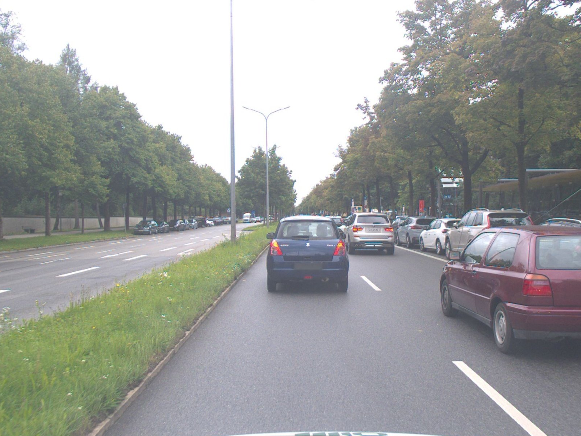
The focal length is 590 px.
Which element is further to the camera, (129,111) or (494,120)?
(129,111)

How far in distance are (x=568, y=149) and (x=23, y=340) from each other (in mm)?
45476

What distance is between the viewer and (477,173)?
1309 inches

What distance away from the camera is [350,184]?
75.5m

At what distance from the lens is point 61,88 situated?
40.0 meters

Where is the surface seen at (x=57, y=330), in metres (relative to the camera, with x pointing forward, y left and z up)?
(6.62, 2.59, -1.19)

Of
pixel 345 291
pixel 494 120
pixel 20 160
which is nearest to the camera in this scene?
pixel 345 291

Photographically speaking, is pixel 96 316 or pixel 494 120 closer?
pixel 96 316

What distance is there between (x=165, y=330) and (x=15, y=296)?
6.86m

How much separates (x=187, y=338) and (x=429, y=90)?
2366cm

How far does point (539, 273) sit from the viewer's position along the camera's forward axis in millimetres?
5956

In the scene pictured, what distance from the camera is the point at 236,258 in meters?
16.2

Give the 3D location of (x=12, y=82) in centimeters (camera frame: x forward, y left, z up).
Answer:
(3531, 1645, 767)

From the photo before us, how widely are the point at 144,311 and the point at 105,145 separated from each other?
51467 millimetres

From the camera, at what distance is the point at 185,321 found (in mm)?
7559

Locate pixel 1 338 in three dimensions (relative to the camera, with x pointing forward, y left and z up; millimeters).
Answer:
(5850, 2827, -1125)

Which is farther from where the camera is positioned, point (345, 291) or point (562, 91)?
point (562, 91)

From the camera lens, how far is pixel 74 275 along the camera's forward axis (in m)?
16.6

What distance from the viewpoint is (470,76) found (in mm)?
16892

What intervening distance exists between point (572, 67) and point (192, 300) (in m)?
10.6

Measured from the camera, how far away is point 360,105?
5168cm

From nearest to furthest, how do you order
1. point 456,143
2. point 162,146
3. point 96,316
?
point 96,316 → point 456,143 → point 162,146

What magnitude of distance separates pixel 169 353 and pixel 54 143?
35.1 metres
